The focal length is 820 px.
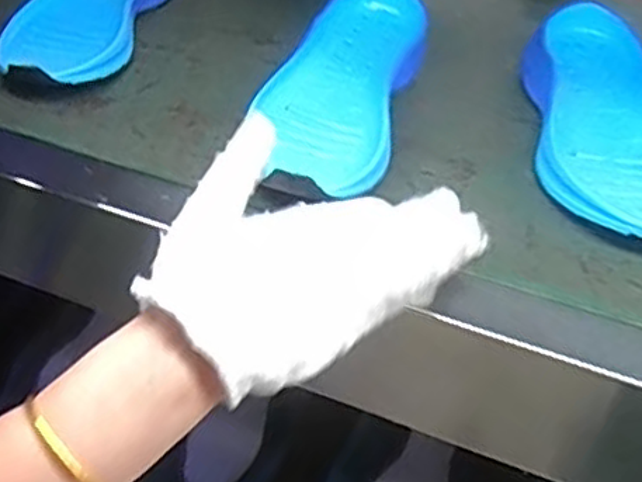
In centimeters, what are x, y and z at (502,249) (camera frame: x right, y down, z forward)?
(9.9, 0.5, 48.1)

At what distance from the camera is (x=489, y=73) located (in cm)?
64.3

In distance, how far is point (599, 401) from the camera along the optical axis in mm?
835

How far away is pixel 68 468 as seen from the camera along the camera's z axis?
350mm

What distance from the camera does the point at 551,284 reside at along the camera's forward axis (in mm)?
467

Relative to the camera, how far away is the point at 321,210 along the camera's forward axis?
1.469 ft

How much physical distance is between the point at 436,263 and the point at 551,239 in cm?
12.0

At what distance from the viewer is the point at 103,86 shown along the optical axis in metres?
0.568

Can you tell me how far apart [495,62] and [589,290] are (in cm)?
25.1

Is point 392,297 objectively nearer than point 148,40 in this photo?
Yes

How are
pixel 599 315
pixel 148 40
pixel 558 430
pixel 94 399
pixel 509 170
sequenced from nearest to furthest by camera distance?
pixel 94 399 < pixel 599 315 < pixel 509 170 < pixel 148 40 < pixel 558 430

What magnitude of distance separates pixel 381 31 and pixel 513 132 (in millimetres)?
115

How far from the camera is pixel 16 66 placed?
0.518m

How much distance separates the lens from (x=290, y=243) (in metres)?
0.420

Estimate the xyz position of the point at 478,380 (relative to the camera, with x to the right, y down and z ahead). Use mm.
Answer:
(159, 144, 883)

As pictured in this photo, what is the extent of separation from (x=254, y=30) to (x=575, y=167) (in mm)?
267

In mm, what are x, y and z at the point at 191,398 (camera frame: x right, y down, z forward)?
(-59, 71, 369)

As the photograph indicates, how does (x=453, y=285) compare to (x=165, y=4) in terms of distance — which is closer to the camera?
(x=453, y=285)

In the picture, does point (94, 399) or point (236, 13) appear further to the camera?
point (236, 13)

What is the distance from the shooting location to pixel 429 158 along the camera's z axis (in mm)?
543

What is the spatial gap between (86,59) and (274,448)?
1.601ft

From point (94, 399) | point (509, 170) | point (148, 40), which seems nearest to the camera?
point (94, 399)
